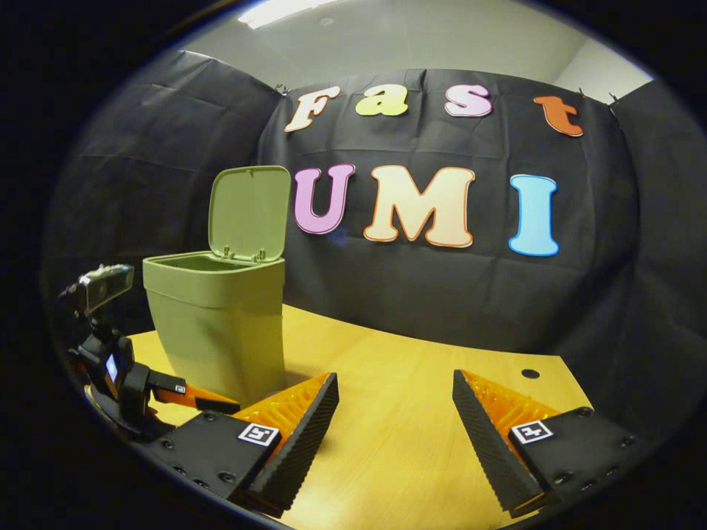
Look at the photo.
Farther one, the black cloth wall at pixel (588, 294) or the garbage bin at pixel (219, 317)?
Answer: the black cloth wall
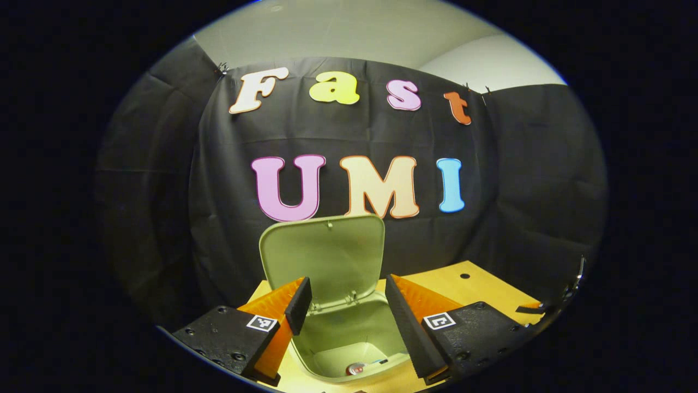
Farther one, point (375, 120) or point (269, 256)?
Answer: point (375, 120)
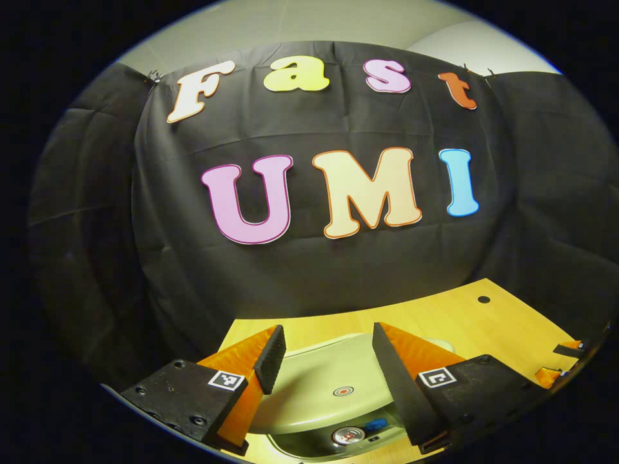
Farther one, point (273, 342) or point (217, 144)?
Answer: point (217, 144)
